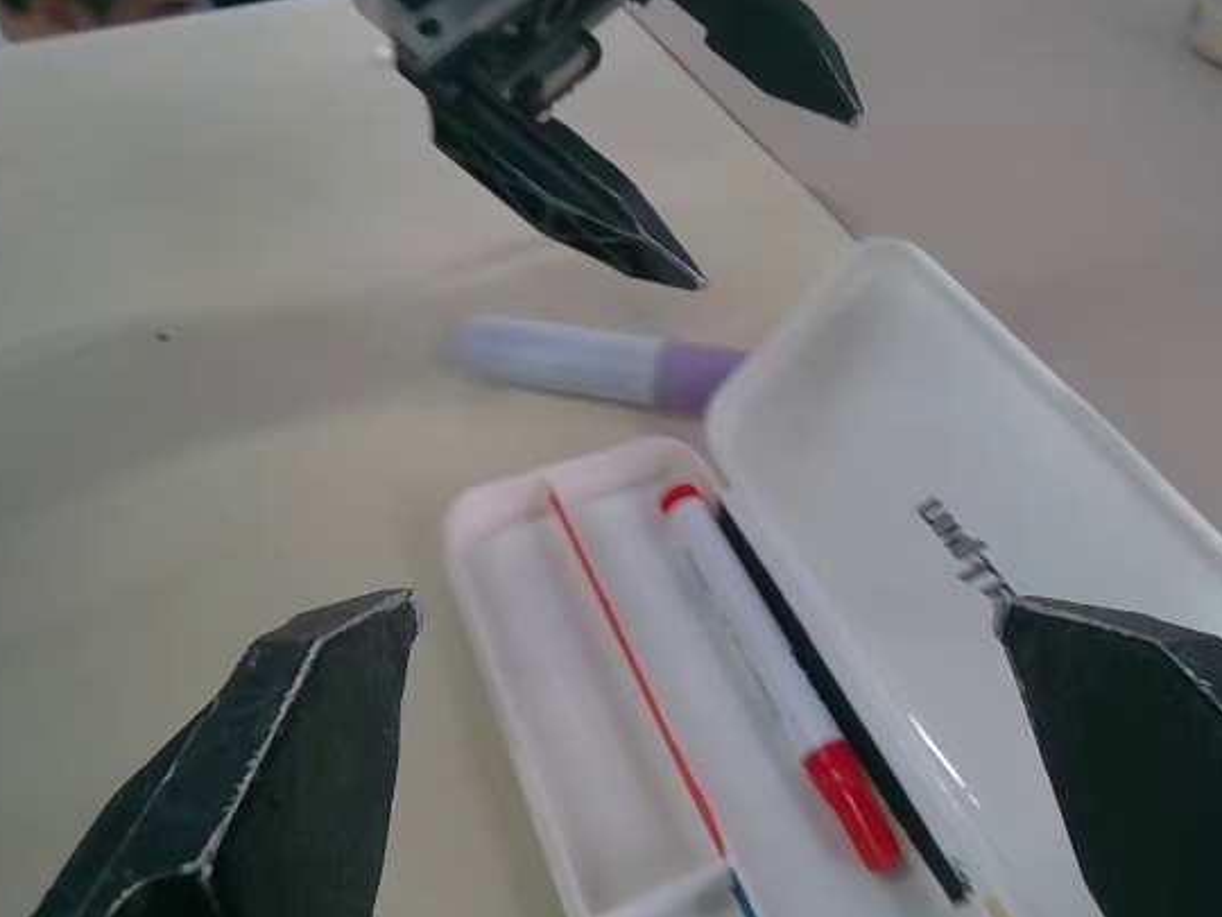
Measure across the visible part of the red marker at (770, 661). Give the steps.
True size: about 12.7 cm
Endpoints: (668, 490), (892, 865)
Size in the image = sqrt((892 - 668)^2 + (865 - 490)^2) = 437 px
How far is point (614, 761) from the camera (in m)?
0.24
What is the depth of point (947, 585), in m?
0.23
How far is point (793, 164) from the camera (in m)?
0.42
